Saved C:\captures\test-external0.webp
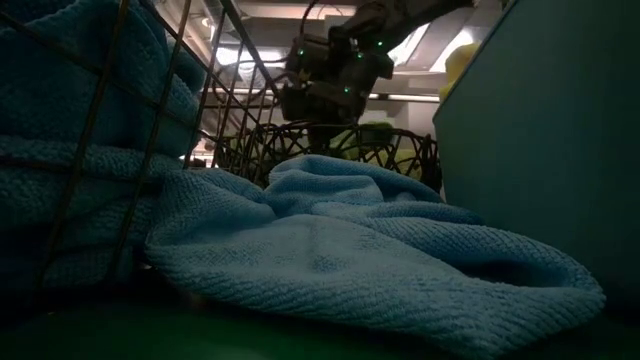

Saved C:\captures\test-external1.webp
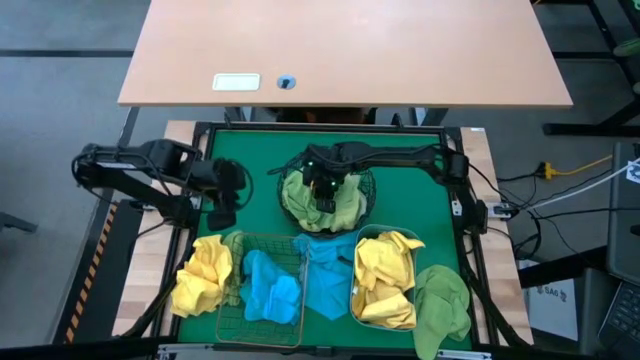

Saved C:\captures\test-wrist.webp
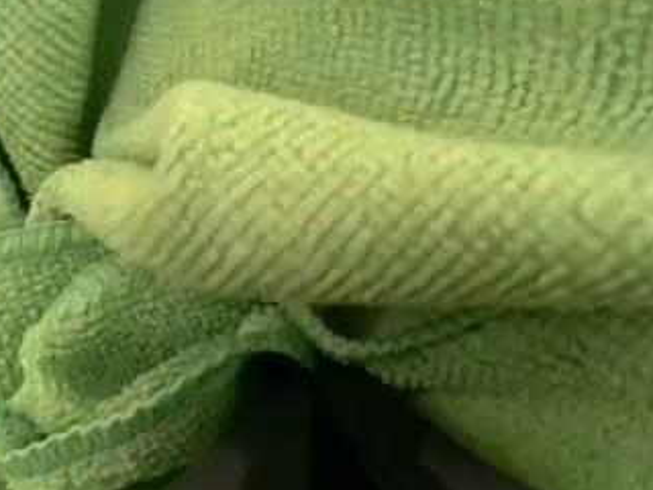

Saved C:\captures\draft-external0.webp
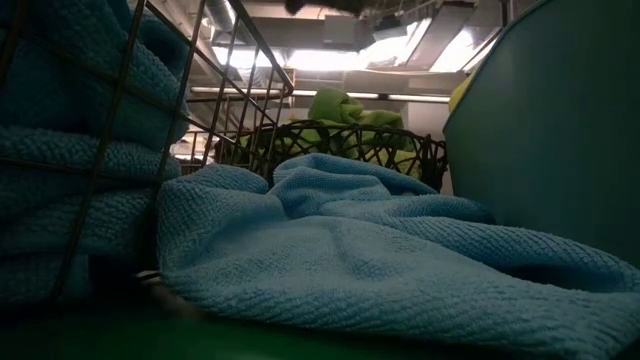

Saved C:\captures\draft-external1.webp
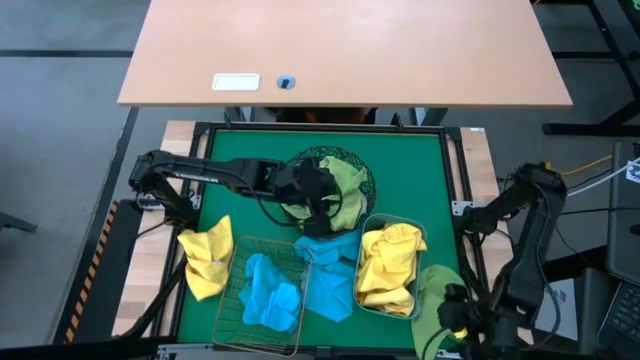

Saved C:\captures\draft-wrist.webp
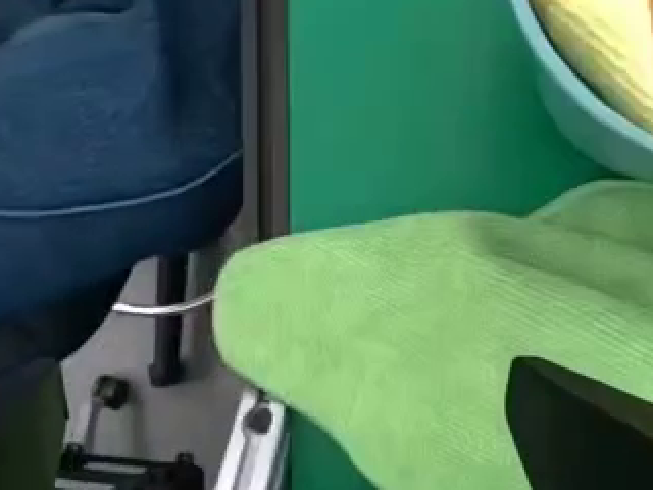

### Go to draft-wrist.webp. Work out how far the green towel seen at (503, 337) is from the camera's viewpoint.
8.5 in

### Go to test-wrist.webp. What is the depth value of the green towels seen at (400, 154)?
2.9 in

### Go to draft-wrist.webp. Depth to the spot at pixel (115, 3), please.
12.1 in

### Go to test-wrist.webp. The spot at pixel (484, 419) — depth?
3.5 in

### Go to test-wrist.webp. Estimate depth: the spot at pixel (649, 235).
2.8 in

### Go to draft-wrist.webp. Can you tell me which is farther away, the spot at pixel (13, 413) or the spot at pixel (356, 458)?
the spot at pixel (356, 458)

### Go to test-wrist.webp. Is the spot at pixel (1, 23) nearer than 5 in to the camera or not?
yep

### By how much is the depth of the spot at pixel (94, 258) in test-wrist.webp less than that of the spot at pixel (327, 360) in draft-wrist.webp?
5.8 in

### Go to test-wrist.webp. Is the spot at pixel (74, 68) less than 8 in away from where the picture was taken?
yep

